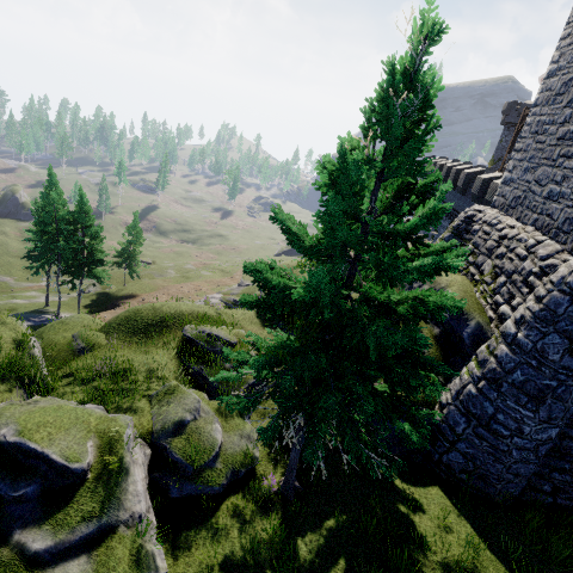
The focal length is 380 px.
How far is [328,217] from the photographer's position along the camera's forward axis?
23.7ft

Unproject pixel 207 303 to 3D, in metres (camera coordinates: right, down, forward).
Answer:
(-4.93, 0.98, 23.48)

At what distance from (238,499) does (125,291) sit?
139 feet

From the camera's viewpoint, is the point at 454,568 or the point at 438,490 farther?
the point at 438,490

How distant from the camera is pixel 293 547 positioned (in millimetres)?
10501

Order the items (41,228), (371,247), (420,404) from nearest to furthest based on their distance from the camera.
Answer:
1. (420,404)
2. (371,247)
3. (41,228)

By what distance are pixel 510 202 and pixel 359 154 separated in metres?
14.9

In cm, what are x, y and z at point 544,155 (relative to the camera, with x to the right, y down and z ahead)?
(1094, -561, 1635)

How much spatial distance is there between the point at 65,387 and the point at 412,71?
14.4 meters

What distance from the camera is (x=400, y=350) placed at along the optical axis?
22.9 ft

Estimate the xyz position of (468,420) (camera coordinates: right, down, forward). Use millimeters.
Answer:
(6006, 4388, 13272)

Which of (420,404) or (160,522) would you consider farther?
(420,404)

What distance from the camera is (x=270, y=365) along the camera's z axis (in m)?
7.94

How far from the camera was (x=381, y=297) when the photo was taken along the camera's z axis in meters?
8.84

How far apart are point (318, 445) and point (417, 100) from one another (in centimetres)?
697

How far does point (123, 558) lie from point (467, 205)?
29853 millimetres

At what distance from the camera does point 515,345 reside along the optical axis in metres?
12.8

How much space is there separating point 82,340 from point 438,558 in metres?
15.7

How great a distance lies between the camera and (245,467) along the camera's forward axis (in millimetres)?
12382

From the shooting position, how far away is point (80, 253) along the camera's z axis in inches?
1447

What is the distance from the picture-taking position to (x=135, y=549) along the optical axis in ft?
28.9

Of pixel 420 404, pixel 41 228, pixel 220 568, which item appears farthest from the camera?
pixel 41 228

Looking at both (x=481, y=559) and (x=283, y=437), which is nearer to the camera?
(x=481, y=559)
